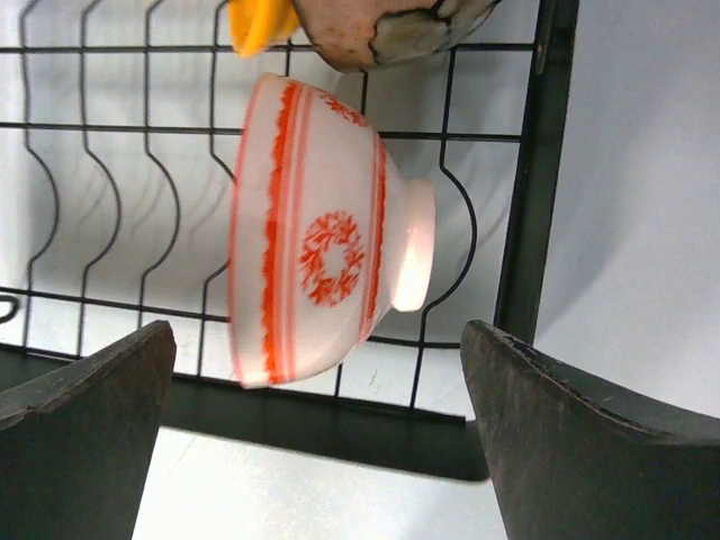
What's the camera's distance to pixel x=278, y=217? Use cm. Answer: That's 12.9 cm.
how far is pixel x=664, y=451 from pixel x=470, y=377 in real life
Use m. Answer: Around 0.078 m.
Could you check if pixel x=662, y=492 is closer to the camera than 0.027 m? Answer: No.
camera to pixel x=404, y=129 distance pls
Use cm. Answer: Close to 20.9 cm.
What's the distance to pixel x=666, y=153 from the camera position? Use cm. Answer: Roughly 21.7 cm from the viewpoint.
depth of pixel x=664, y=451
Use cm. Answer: Approximately 6.4 cm.
